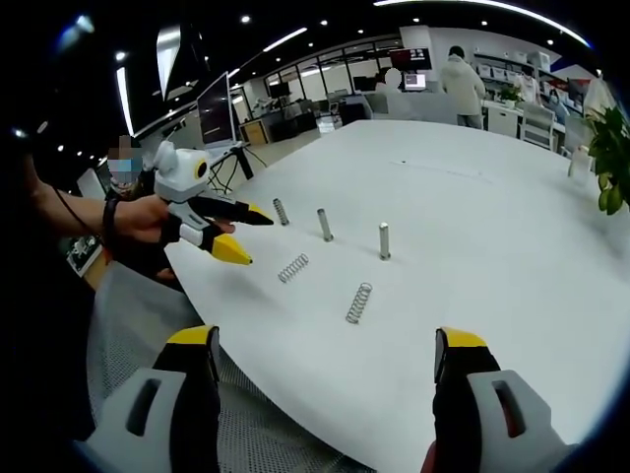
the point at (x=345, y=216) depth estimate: 39.4 centimeters
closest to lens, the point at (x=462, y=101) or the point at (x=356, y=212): the point at (x=356, y=212)
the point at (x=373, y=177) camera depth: 48.8 centimeters
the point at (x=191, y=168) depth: 21.6 centimeters
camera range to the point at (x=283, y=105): 450.0 centimeters
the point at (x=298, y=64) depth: 435.2 centimeters
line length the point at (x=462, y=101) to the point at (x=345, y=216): 246.6 centimeters
